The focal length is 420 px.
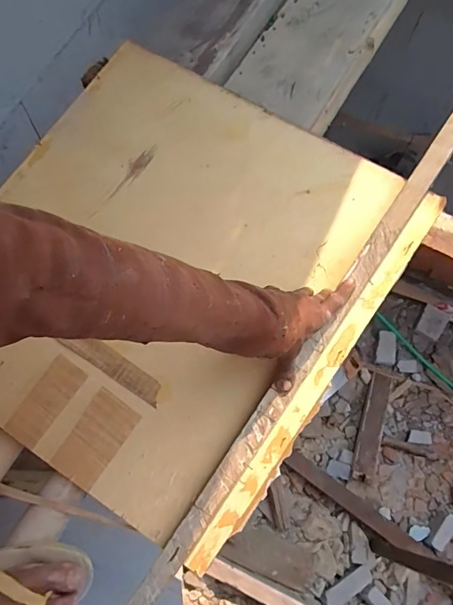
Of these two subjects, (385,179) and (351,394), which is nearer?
(385,179)

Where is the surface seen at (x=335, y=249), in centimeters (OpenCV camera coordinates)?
(15.0, -7.1, 58.5)

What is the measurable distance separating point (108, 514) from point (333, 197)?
1.719ft

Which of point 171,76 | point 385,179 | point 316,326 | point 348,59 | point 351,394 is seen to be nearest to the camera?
point 316,326

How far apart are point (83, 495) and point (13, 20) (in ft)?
2.621

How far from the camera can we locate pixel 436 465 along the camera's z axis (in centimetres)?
230.2

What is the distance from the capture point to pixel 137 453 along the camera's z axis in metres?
0.517

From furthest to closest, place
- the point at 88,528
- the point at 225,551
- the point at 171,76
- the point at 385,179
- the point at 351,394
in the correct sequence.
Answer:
the point at 351,394 → the point at 225,551 → the point at 88,528 → the point at 171,76 → the point at 385,179

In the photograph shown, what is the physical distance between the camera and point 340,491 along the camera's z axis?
215.1 centimetres

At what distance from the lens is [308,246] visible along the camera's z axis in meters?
0.586

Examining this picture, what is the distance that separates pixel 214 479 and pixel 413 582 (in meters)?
2.266

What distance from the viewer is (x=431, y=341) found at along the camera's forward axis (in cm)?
255.8

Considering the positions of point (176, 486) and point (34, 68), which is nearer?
point (176, 486)

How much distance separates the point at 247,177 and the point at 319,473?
6.507ft

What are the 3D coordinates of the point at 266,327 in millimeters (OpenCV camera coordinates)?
(37, 24, 386)

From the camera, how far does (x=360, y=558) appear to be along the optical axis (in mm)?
2049

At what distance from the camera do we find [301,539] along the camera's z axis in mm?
2044

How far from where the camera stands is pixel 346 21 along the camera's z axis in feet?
2.677

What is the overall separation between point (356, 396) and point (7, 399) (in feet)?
7.134

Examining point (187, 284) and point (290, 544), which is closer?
point (187, 284)

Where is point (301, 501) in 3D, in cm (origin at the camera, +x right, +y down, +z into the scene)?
(39.7, 104.9, 212.6)

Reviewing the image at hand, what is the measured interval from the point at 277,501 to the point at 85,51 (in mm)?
2062

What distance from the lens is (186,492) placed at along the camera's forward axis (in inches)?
19.79
